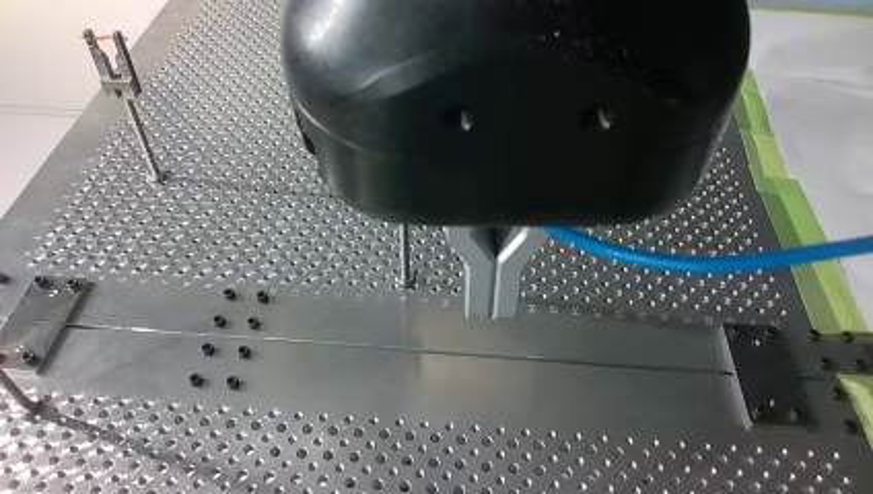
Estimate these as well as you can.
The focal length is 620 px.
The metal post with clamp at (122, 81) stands 162mm high.
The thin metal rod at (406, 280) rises 59mm from the table.
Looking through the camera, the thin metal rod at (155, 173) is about 671mm away.
